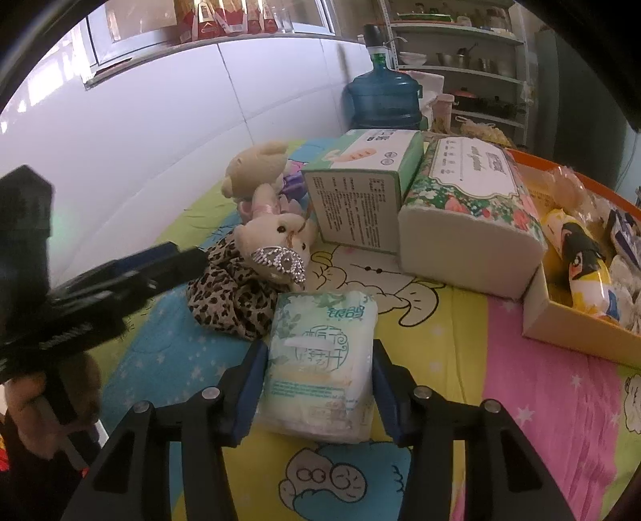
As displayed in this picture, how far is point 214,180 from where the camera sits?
1.258 ft

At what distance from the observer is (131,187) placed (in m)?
0.252

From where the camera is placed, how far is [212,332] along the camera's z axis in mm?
161

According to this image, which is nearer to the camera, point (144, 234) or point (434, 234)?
point (434, 234)

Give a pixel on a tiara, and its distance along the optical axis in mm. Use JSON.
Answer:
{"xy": [281, 259], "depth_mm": 125}

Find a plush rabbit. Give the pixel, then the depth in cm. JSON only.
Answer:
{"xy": [277, 237], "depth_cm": 13.4}

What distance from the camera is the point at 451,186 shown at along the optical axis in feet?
0.367

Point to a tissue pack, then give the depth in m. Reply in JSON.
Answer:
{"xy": [321, 361], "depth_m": 0.105}

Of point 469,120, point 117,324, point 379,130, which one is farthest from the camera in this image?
point 469,120

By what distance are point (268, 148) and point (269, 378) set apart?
155 mm

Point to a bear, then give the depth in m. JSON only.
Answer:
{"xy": [257, 164], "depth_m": 0.162}

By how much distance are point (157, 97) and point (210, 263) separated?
30.9cm

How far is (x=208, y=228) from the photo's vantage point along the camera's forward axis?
262 mm

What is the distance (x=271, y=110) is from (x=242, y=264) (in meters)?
0.471

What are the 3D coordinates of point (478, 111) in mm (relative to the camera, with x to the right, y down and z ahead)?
(1168, -1224, 1175)

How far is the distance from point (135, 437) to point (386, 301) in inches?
5.60

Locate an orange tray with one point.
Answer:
(561, 321)

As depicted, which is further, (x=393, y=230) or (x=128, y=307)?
(x=393, y=230)

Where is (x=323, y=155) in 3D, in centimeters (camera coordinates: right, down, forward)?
(0.4, -8.7, 15.6)

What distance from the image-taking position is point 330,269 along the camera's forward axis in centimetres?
17.3

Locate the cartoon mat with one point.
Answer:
[541,385]

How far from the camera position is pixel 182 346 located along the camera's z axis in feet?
0.519

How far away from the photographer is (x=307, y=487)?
0.086m
